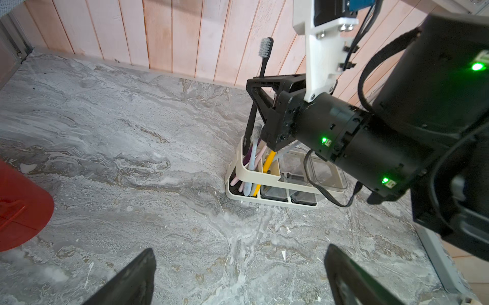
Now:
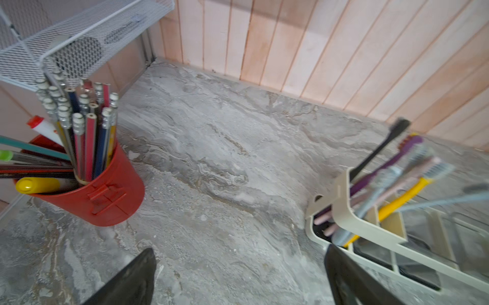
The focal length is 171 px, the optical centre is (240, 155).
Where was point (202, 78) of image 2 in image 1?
[103, 70]
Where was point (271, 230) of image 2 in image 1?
[197, 201]
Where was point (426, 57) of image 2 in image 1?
[298, 41]
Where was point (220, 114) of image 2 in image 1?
[132, 107]
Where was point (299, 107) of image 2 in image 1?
[212, 90]
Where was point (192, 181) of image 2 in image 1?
[111, 178]
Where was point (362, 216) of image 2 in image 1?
[254, 169]
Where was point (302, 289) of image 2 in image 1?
[227, 236]
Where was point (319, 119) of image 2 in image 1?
[231, 99]
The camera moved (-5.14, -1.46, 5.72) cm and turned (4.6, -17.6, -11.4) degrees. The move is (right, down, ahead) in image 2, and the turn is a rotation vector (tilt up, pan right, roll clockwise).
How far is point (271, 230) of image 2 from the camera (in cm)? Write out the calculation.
Same point in image 1: (197, 201)
Lens distortion: small, but non-square pixels can throw off triangulation
Estimated depth ≈ 29.7 cm
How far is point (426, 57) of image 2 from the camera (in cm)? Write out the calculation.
Same point in image 1: (298, 41)
Lens distortion: small, but non-square pixels can throw off triangulation
Estimated depth ≈ 40.7 cm
